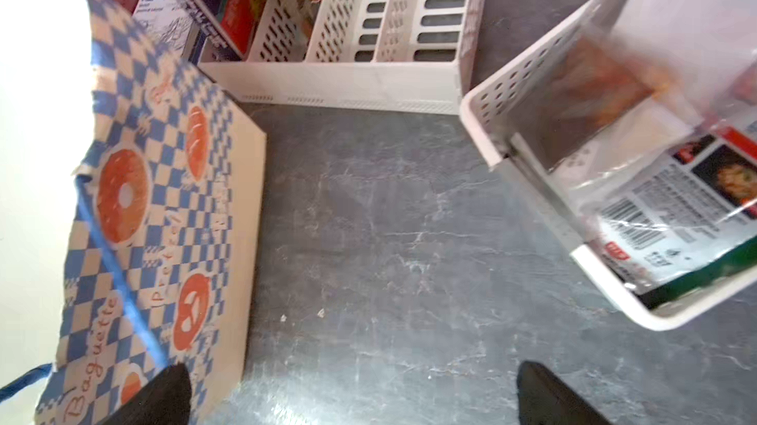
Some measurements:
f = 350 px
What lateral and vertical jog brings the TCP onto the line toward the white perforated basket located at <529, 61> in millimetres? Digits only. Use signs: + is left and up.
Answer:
-160, +44
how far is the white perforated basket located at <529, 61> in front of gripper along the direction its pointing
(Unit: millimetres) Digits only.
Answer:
265
